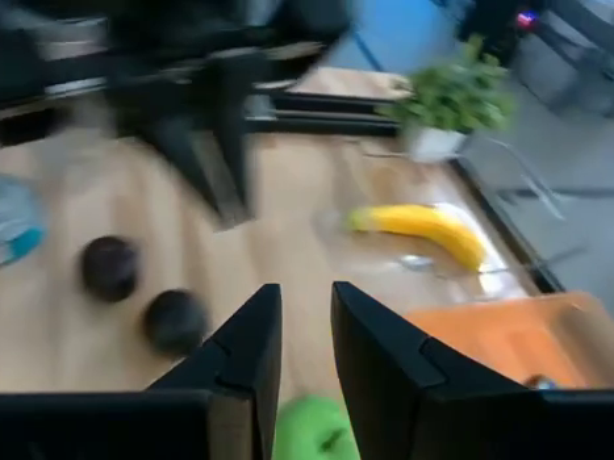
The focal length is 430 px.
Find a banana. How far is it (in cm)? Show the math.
Location: (409, 218)
Endpoints: (361, 207), (484, 250)
Apparent span = √((484 − 361)² + (250 − 207)²) = 130 px
Real span ≈ 15.5 cm
Distance = focal length × real span / apparent span = 430 × 15.5 / 130 = 51.3 cm
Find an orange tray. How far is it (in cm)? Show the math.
Location: (548, 335)
Endpoints: (530, 299), (532, 378)
Apparent span = √((532 − 530)² + (378 − 299)²) = 79 px
Real span ≈ 8.5 cm
Distance = focal length × real span / apparent span = 430 × 8.5 / 79 = 46.3 cm
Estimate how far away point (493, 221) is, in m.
0.589
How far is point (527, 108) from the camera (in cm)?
290.0
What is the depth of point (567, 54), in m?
2.972
